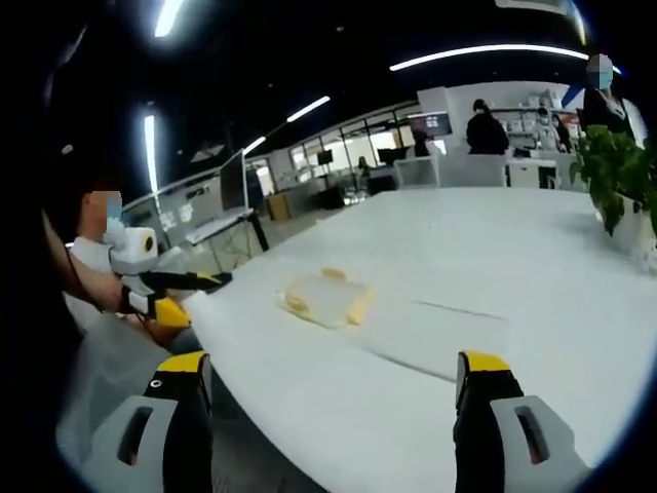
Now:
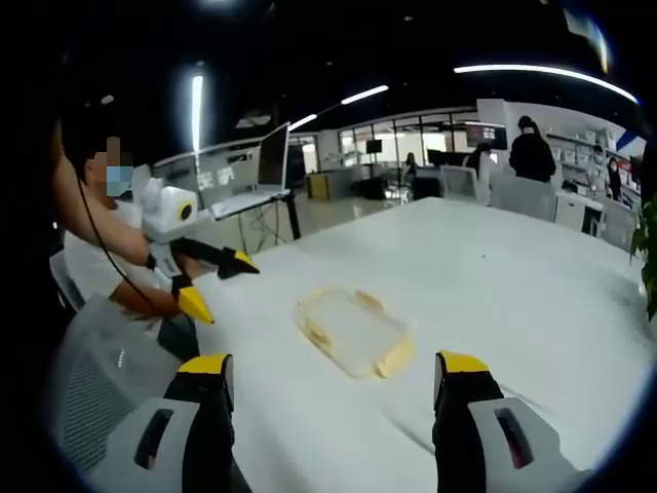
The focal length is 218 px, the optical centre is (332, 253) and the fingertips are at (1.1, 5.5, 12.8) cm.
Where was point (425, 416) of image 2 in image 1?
[398, 342]
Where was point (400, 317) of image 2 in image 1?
[364, 281]
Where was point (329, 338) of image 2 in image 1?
[305, 303]
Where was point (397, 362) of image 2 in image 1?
[365, 309]
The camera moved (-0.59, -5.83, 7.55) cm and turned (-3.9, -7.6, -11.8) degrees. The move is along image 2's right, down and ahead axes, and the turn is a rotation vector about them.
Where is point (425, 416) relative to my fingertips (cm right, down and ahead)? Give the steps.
In image 1: (398, 342)
Lens distortion: too large to triangulate
Estimated depth ≈ 16.2 cm
Right of the camera ≈ 9.6 cm
Down from the camera ≈ 16.8 cm
From the fingertips = (right, down, depth) - fingertips = (9.6, 16.8, 16.2) - (1.1, 5.5, 12.8) = (8.5, 11.3, 3.4) cm
Would the fingertips close on that exact spot? no
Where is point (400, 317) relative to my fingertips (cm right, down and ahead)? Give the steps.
In image 1: (364, 281)
Lens distortion: too large to triangulate
Estimated depth ≈ 31.3 cm
Right of the camera ≈ 10.5 cm
Down from the camera ≈ 9.9 cm
From the fingertips = (right, down, depth) - fingertips = (10.5, 9.9, 31.3) - (1.1, 5.5, 12.8) = (9.4, 4.4, 18.5) cm
Would the fingertips close on that exact spot? no
